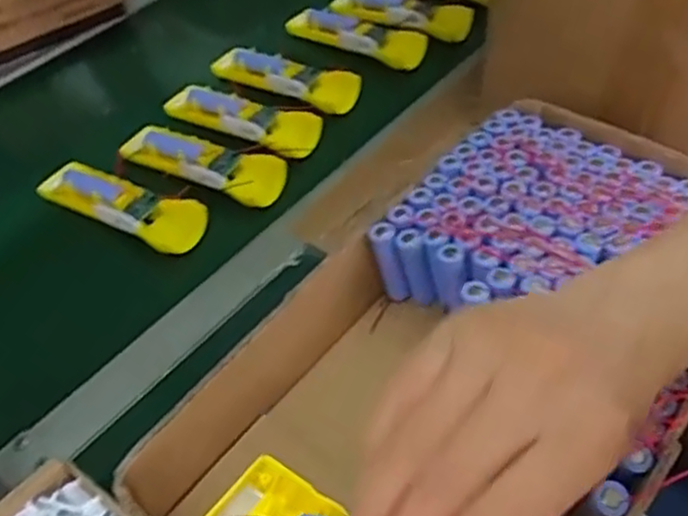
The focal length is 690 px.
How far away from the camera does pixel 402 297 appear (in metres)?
0.505

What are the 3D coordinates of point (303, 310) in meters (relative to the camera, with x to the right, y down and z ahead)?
(-0.026, 0.033, 0.440)

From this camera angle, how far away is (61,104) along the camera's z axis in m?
0.826

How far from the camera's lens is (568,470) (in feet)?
0.670

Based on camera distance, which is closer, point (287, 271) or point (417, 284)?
point (417, 284)

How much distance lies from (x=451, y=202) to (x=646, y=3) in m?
0.207

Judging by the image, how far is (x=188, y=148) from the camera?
2.022 feet

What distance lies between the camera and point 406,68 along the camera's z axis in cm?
69.6

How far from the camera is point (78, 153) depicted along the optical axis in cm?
85.8

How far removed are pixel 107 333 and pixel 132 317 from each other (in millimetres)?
36

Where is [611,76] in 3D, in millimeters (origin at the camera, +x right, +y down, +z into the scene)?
(212, -144, 546)

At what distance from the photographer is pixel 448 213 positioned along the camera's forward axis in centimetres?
48.2

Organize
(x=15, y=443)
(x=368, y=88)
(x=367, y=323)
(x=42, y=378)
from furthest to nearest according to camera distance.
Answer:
(x=42, y=378) → (x=368, y=88) → (x=367, y=323) → (x=15, y=443)

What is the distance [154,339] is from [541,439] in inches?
15.02

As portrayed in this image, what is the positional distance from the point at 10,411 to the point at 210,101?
1.508ft

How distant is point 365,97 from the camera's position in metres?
0.688

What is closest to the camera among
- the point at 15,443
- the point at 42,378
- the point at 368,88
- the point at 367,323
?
the point at 15,443

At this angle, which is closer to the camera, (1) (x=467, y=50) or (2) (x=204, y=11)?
(1) (x=467, y=50)

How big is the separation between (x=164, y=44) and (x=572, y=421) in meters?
0.805

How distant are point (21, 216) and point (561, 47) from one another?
0.647 m

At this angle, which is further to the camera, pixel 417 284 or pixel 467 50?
pixel 467 50

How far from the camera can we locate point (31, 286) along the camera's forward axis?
852 millimetres

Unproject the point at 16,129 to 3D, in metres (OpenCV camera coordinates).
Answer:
(-0.387, -0.152, 0.814)
